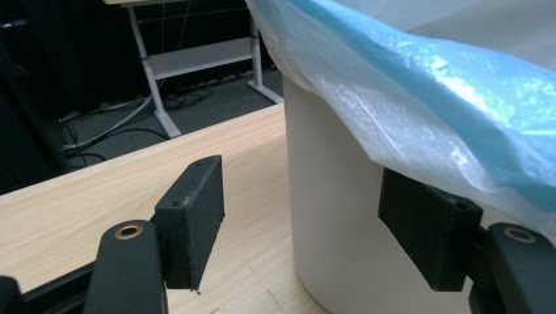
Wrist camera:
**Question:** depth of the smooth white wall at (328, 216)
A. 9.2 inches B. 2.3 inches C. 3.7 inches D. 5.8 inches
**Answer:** D. 5.8 inches

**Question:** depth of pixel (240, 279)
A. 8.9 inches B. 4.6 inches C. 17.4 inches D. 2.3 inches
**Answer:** A. 8.9 inches

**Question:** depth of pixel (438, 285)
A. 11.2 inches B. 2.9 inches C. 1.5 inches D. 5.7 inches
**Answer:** B. 2.9 inches

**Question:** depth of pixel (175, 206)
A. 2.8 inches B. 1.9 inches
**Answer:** A. 2.8 inches

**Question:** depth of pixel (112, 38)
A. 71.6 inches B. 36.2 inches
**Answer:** A. 71.6 inches

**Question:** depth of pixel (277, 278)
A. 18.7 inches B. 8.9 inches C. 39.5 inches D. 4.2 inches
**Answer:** B. 8.9 inches

